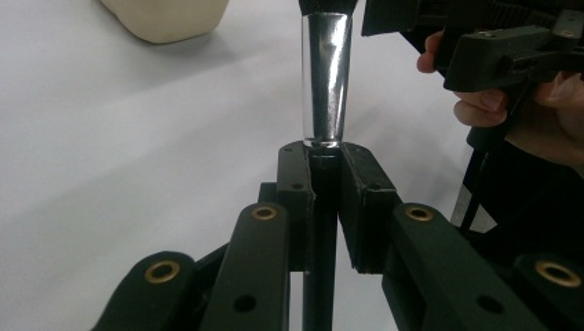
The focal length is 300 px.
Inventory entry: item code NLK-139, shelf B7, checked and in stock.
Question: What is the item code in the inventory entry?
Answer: The item code is NLK-139.

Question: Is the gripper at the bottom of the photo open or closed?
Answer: Closed around an object

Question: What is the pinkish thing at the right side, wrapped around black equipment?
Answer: It is a person's hand.

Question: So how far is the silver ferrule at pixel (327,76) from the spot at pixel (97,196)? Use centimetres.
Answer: approximately 13.9 cm

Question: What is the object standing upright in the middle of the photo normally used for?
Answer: Brushing on makeup or powder

